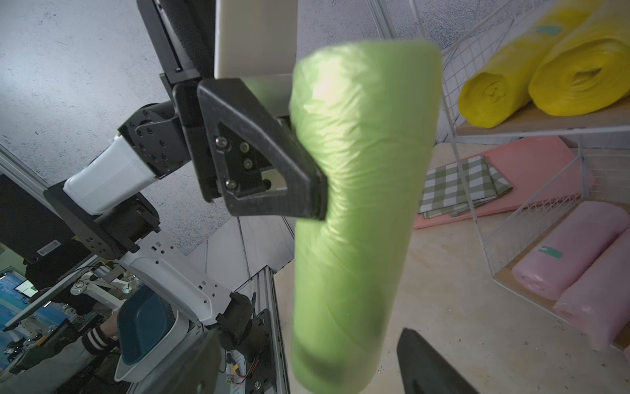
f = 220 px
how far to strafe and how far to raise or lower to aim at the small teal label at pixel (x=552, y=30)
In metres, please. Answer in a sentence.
To aim the arm at the small teal label at pixel (x=552, y=30), jog it 0.189 m to the right and 0.128 m up.

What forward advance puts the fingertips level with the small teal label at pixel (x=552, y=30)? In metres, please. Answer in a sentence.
Ignoring sideways offset, the small teal label at pixel (x=552, y=30) is ahead of the fingertips along the gripper's axis by 0.154 m.

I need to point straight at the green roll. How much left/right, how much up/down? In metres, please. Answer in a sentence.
To aim the arm at the green roll, jog it 0.012 m to the right and 0.084 m up.

